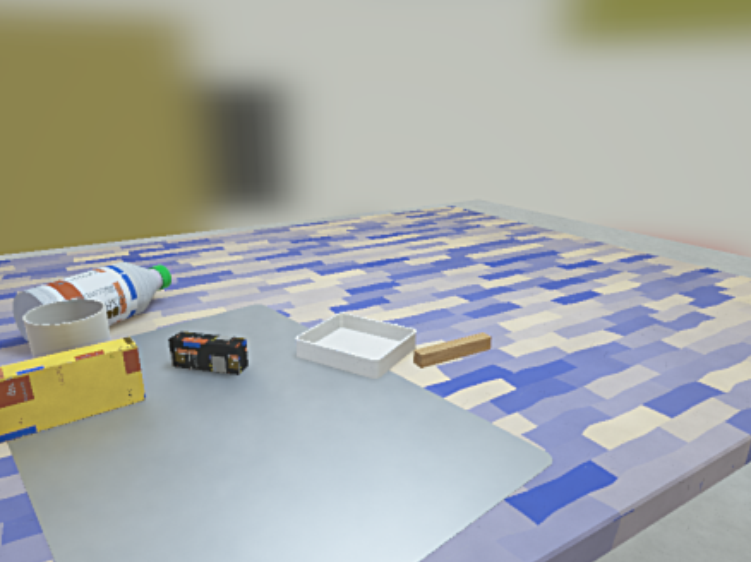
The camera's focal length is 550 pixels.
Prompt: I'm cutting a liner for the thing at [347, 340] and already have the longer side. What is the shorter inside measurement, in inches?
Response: Approximately 3.2 in.

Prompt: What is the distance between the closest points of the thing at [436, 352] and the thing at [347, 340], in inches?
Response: Approximately 0.5 in.

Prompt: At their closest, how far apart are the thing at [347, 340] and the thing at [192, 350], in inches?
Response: Approximately 1.9 in.

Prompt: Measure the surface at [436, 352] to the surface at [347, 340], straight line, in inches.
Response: Approximately 4.0 in.

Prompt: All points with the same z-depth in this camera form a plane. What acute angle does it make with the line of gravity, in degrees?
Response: Approximately 18 deg.

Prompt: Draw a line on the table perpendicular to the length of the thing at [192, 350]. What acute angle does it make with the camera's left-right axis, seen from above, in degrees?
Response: Approximately 77 deg.

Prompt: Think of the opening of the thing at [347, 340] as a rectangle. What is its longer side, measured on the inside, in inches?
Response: Approximately 3.6 in.

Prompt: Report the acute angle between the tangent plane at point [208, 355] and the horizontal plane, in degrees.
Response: Approximately 90 deg.

